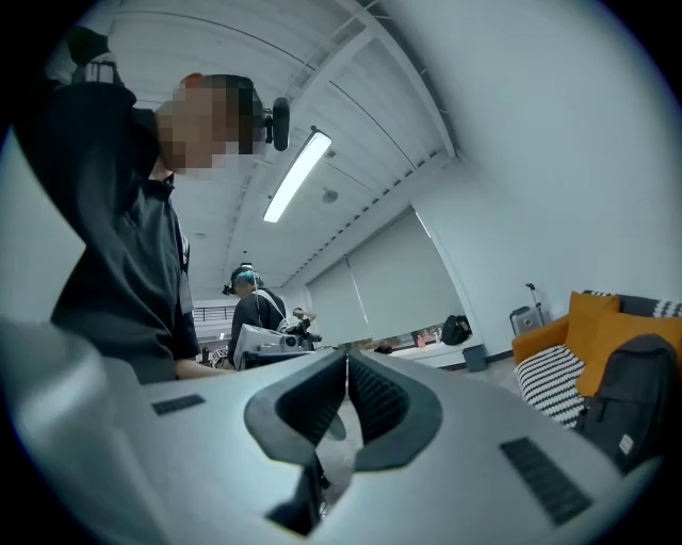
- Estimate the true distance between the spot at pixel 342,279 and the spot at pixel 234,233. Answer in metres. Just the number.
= 2.16
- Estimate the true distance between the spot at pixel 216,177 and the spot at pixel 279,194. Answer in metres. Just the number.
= 0.72
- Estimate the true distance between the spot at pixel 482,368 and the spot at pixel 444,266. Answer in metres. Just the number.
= 1.37
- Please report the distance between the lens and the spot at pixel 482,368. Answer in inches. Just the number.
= 53
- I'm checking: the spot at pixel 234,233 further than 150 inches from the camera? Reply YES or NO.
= NO.
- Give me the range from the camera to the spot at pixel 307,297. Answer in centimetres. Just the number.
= 414
